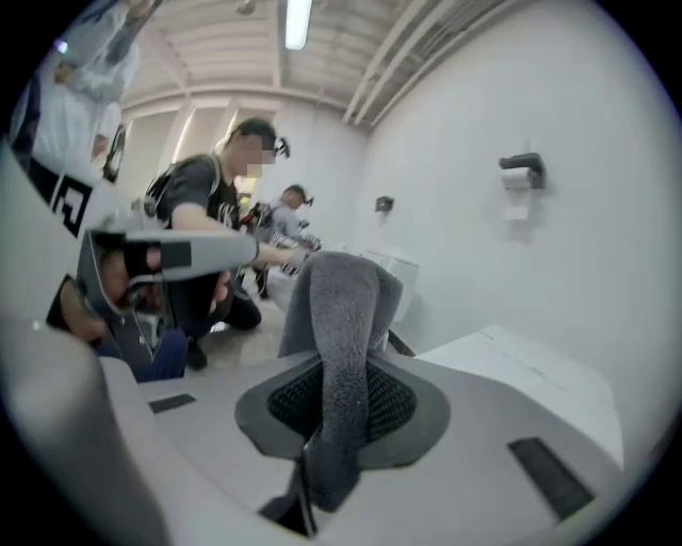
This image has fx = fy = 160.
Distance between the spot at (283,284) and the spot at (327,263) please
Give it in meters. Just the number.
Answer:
0.618
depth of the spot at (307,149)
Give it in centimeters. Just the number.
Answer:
204.5
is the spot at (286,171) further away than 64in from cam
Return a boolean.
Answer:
True
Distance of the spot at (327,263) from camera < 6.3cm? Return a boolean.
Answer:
False
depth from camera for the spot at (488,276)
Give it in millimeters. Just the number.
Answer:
541
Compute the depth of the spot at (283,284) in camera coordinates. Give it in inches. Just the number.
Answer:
26.2
